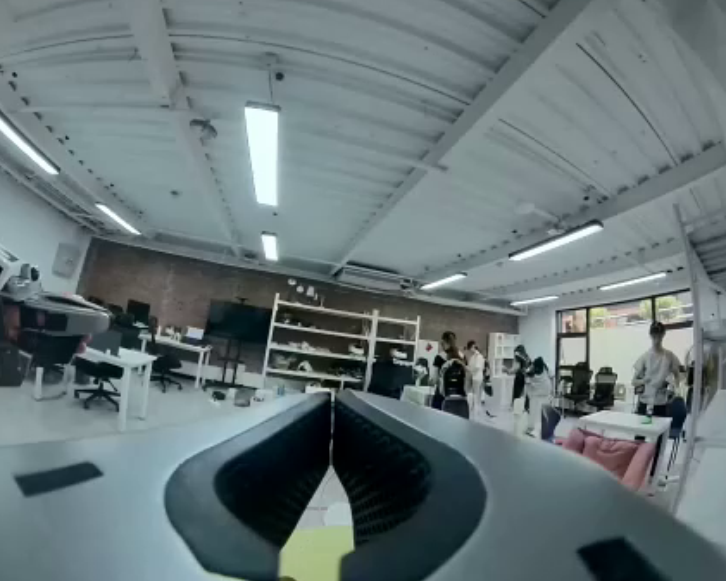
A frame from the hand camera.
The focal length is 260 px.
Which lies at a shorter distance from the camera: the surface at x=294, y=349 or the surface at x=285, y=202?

the surface at x=285, y=202

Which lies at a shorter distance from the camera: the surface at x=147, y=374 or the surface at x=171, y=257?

the surface at x=147, y=374

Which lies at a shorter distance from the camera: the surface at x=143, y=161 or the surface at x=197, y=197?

the surface at x=143, y=161

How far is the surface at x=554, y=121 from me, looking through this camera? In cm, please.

142 centimeters

